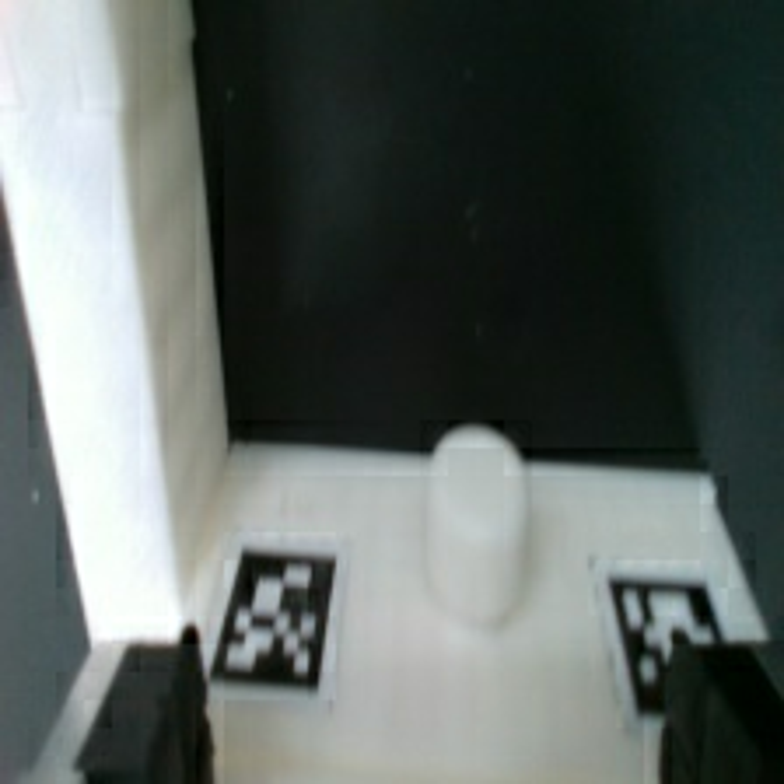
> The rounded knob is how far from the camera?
It's 4.0 inches away.
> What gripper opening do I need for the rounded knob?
That'd be about 0.7 inches.
